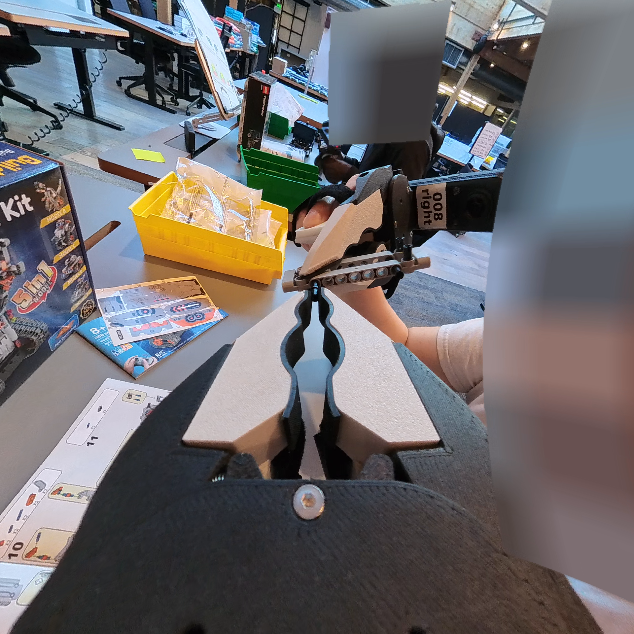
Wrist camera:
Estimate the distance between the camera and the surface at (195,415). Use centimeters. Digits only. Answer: 7
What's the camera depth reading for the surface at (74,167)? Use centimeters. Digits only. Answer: 194
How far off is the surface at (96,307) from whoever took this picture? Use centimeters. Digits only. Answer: 42
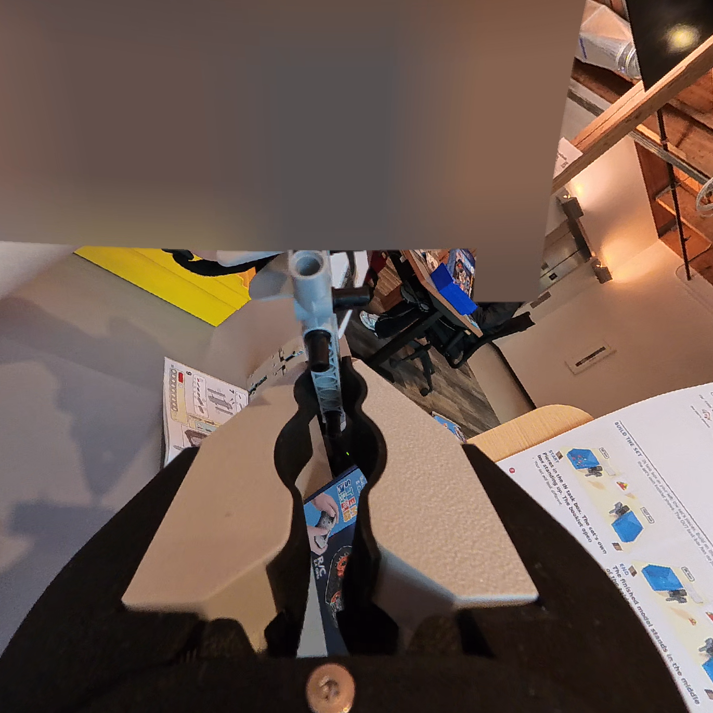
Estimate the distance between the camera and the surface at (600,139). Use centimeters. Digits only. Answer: 332
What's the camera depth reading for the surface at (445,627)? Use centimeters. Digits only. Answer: 6
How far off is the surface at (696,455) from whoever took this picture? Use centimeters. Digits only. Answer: 46
